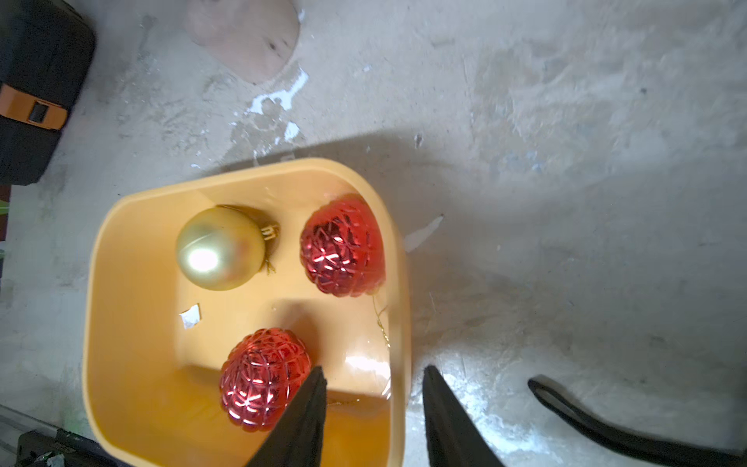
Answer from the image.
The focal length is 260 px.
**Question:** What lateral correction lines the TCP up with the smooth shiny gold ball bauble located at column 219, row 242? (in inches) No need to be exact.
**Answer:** 4 to the left

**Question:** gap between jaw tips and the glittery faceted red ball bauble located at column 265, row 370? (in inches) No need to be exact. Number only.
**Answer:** 4

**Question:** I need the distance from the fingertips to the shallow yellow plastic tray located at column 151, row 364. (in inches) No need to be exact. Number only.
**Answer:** 9

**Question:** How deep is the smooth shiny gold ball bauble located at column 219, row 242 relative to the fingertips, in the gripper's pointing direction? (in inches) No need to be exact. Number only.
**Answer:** 4

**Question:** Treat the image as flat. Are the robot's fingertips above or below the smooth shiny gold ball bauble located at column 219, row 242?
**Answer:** below

